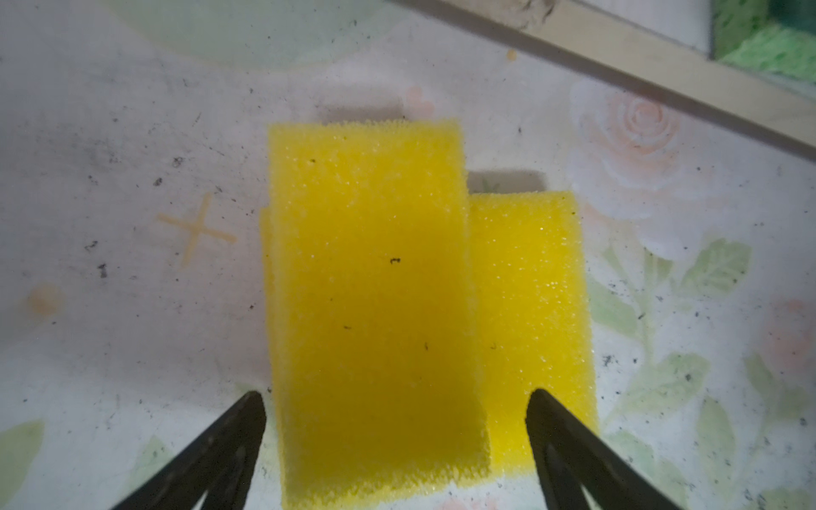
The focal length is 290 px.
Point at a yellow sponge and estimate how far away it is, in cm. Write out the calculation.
Position in the image: (375, 351)
Opposite edges: (274, 318), (475, 302)
Apparent size = √((475 − 274)² + (318 − 302)²) = 202 px
True size ≈ 6.8 cm
Distance from the camera = focal length × true size ÷ apparent size = 290 × 6.8 ÷ 202 = 9.8 cm
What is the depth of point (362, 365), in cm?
9.3
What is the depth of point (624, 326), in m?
0.157
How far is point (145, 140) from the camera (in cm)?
12.7
